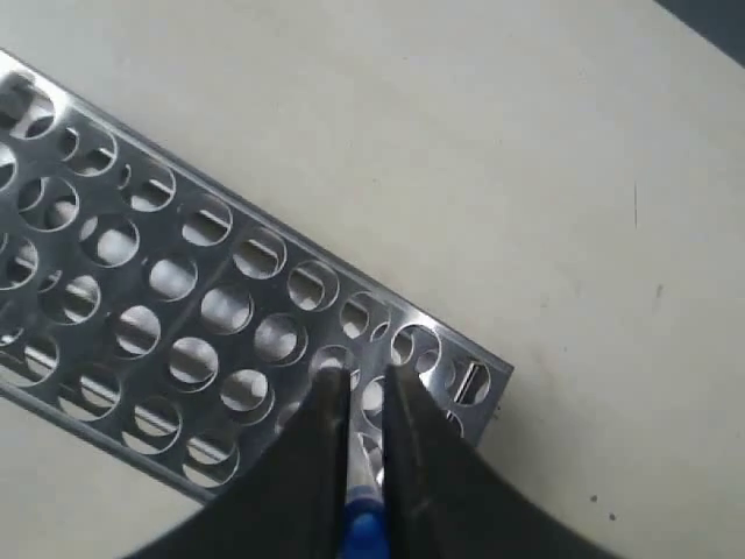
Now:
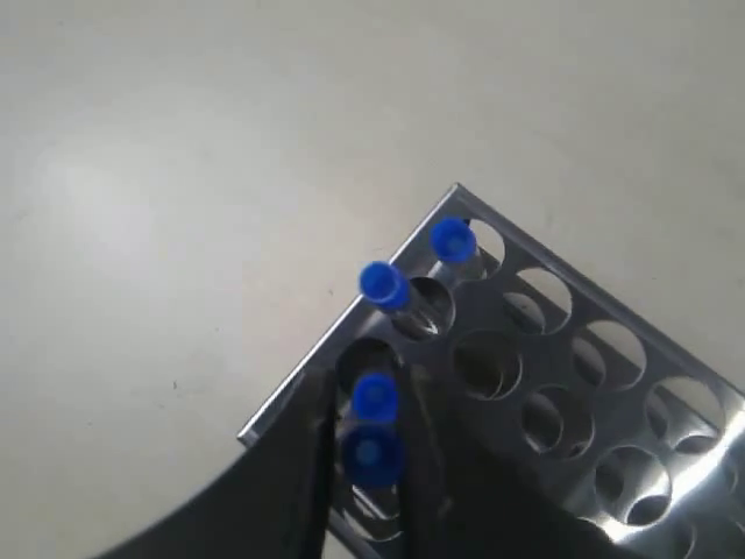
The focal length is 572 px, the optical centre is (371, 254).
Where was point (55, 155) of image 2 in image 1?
out of view
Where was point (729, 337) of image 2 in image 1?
[275, 149]
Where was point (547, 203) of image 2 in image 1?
[124, 47]
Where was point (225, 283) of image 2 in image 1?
out of view
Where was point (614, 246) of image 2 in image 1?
[184, 82]
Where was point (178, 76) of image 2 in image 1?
out of view
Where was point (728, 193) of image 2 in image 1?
[274, 35]
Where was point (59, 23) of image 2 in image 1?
out of view
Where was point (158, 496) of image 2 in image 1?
out of view
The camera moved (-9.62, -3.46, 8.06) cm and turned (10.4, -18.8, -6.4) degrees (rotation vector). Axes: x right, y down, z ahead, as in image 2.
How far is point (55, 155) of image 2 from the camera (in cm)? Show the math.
Match in image 1: out of view, so can't triangulate
Depth ~ 30.1 cm
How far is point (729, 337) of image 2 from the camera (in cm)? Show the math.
Match in image 1: (275, 149)
Lens distortion: small
Corrected for the turn = (275, 149) rotated by (-10.4, 18.8, 6.4) degrees = (471, 255)
Shift in x = 471 - 729 = -258 px
Pixels from centre = 471 - 371 = 100 px
Depth = (focal length * move right - pixels from centre * move ahead) / shift = (572 * (-9.62) - 100 * 8.06) / (-258) = (-5502.64 - 806) / (-258) = -6308.64 / (-258) = 24.5 cm
